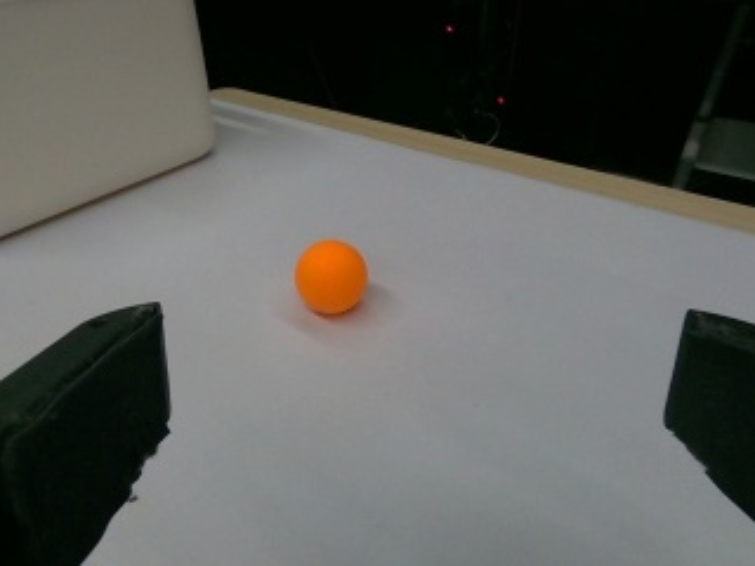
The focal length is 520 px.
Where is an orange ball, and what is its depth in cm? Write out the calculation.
Pixel: (333, 272)
Edge pixels: (331, 241), (331, 312)
Size in the image = 312 - 241 = 71 px
Physical size ≈ 3.7 cm
Depth = focal length × physical size / size in the image = 520 × 3.7 / 71 = 27.1 cm
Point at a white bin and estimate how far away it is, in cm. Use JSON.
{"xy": [36, 97], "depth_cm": 34.1}
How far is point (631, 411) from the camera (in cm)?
22.7
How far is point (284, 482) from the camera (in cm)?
20.4
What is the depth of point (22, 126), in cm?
34.1
